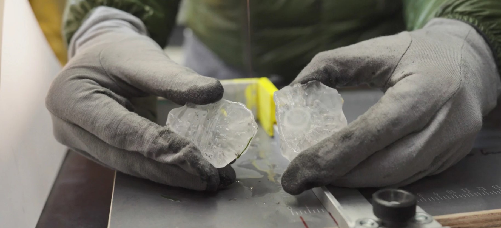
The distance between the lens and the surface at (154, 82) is 47.2cm.
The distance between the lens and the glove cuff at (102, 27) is 59.6cm.
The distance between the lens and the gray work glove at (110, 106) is 46.1cm.
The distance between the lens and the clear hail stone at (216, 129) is 46.2cm.
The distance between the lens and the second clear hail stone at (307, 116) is 46.4cm.
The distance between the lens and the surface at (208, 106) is 46.5cm.
